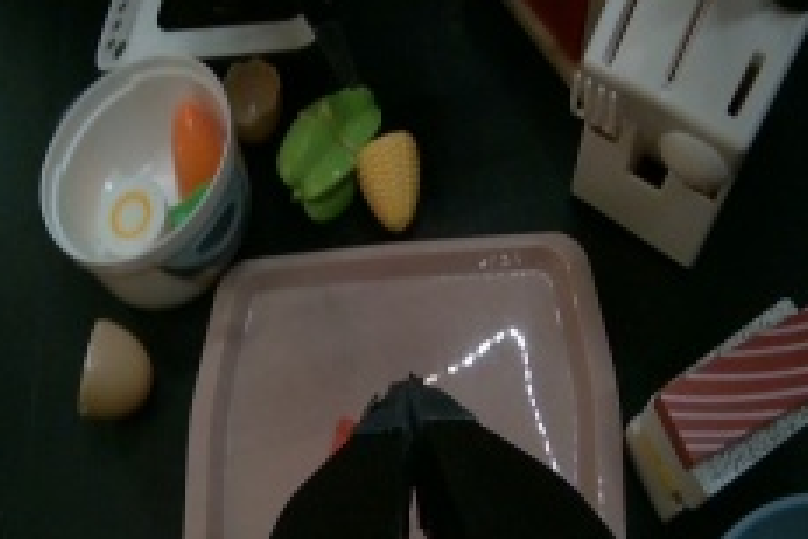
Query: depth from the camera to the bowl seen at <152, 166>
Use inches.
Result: 14.0 inches.
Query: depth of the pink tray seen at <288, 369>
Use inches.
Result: 12.1 inches.
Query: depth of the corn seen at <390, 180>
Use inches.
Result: 12.3 inches.
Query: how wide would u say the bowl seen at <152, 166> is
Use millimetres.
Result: 112 millimetres.
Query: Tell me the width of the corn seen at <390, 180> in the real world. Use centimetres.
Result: 3.4 centimetres.
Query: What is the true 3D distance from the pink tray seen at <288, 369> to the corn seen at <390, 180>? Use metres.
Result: 0.098 metres.
